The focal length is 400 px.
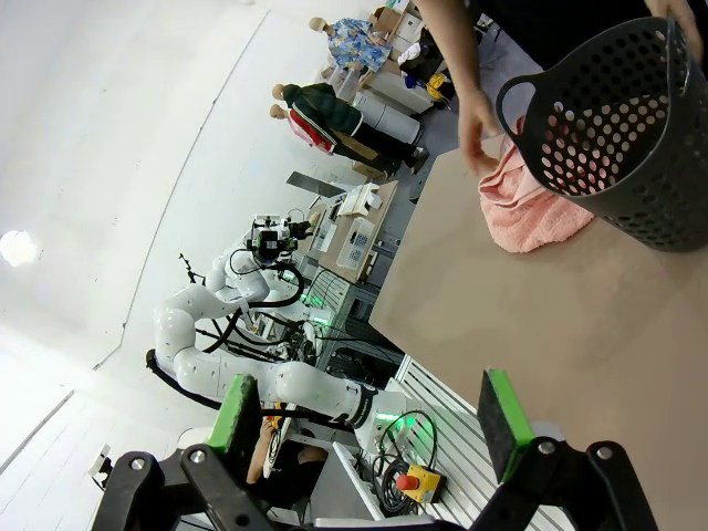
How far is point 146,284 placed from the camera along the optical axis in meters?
3.726

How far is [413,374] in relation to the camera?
3.833 feet

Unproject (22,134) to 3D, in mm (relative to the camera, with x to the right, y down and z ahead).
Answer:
(-3513, -1454, 2979)

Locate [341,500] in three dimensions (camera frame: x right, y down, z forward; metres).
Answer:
(-0.044, 0.713, 1.110)

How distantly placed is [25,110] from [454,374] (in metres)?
4.701

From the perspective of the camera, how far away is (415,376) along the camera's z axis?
3.755 feet

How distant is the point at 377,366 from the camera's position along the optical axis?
2.511m

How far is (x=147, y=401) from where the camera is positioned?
3564mm

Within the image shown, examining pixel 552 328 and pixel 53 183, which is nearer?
pixel 552 328

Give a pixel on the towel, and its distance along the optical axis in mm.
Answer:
(530, 211), 658 mm

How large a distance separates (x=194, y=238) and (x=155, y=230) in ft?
1.355

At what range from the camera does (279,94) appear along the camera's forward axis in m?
3.469

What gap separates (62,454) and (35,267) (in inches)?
82.79

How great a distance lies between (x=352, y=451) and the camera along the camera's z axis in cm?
133.3

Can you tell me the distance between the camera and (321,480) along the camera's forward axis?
1295mm

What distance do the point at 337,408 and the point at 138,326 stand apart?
352.1 cm

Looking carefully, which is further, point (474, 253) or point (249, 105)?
point (249, 105)

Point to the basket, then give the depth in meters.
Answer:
(620,133), 0.444 meters
